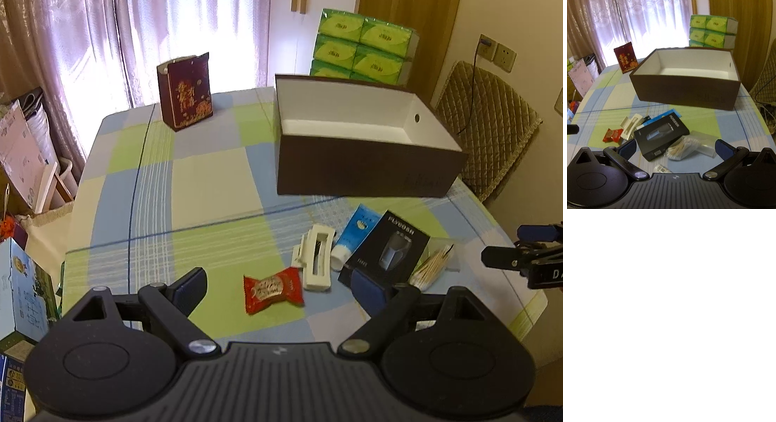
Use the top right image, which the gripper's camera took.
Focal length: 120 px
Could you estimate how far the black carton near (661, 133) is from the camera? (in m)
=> 0.274
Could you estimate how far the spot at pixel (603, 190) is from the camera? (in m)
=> 0.037
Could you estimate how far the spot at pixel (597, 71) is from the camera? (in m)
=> 1.284
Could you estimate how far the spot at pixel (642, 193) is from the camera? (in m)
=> 0.041
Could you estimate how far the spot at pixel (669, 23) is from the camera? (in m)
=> 1.126
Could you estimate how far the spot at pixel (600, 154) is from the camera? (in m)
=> 0.074
